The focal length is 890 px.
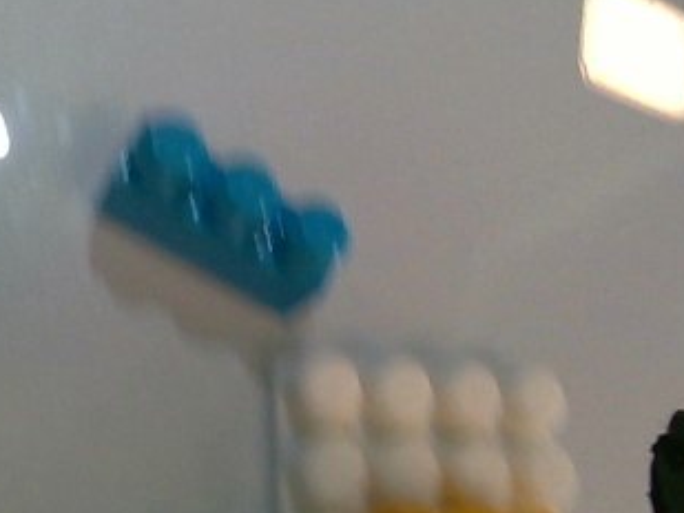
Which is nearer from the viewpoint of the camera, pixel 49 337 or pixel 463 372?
pixel 49 337

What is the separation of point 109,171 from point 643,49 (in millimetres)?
357

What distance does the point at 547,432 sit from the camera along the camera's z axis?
41.0 cm

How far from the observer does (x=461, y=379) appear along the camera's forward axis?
405 mm

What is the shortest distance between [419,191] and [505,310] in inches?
2.79

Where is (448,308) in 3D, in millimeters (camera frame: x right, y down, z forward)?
(48, 24, 419)

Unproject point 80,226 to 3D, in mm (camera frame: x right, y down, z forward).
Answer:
(-111, -13, 365)

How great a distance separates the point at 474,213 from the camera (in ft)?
1.488

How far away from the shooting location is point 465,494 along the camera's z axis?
1.171ft

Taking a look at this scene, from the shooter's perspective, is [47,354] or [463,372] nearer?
[47,354]

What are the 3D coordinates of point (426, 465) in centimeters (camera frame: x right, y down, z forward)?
(3.2, 8.2, 35.8)

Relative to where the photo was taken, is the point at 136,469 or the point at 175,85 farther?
the point at 175,85

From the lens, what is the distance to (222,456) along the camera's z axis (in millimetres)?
347

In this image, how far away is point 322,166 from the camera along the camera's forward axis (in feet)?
1.406

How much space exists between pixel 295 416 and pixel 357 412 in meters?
0.028

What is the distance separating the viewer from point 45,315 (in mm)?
343

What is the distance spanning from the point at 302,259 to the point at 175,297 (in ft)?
0.205

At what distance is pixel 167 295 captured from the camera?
366mm

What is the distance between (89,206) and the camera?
14.62 inches

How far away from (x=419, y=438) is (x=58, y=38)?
0.246 metres

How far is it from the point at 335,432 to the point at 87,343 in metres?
0.108
